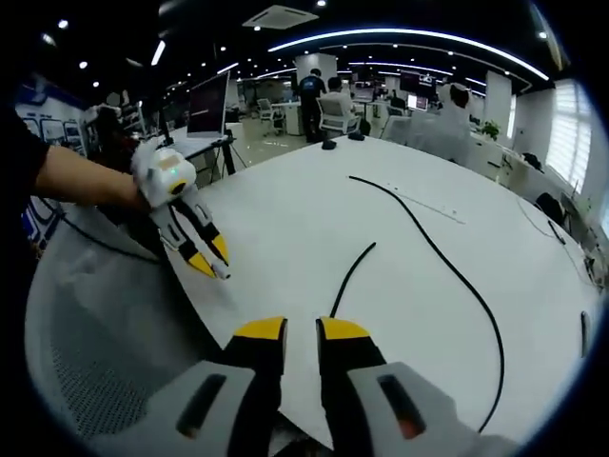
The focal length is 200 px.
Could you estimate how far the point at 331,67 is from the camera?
4.347 meters

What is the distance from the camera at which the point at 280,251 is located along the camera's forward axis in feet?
1.282

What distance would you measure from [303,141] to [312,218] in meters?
3.919

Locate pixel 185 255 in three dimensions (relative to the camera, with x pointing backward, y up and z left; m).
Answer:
(-0.238, -0.034, 0.163)

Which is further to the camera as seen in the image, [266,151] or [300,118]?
[300,118]

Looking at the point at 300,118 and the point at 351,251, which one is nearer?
the point at 351,251

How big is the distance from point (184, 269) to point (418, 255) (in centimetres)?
47.9

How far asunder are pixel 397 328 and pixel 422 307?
0.063 m

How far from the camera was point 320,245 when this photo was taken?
1.314 feet

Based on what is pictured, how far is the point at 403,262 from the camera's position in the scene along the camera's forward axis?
0.351 meters

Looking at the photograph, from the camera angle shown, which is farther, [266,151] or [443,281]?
[266,151]

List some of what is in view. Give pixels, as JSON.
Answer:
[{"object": "cable", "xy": [350, 271]}]

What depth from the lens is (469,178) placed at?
67.5cm

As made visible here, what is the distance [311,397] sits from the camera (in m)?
0.186

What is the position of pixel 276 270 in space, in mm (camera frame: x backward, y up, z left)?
(-354, -72, 51)

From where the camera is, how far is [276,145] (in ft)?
12.495

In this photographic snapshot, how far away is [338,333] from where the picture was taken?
3.39 inches

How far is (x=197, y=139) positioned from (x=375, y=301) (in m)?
0.857
